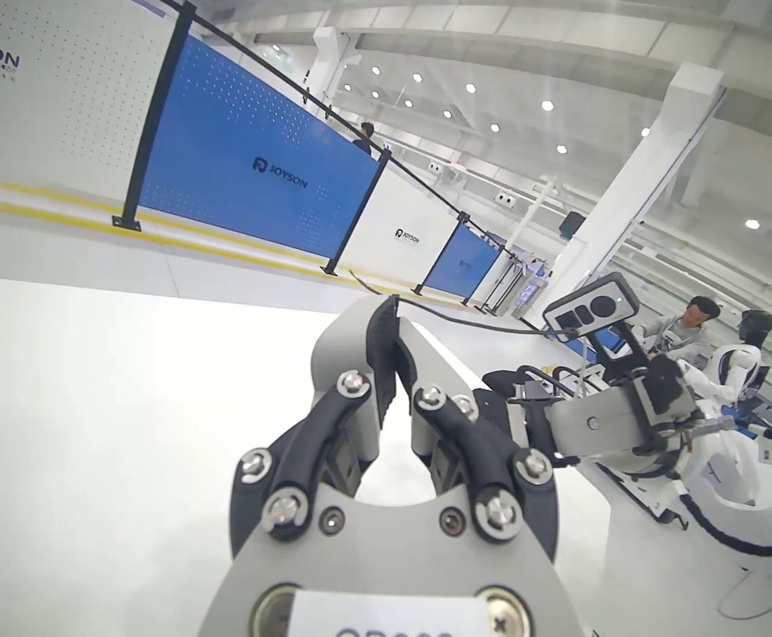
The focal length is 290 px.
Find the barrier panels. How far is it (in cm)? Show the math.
Location: (241, 169)
Edges: (160, 119), (368, 185)
Span in the image = √((368 - 160)² + (185 - 119)²) = 218 px
Real span ≈ 145.1 cm
Depth = focal length · real span / span in the image = 290 · 145.1 / 218 = 193.0 cm
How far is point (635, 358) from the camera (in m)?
0.229
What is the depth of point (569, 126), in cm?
432.6
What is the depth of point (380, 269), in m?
3.222
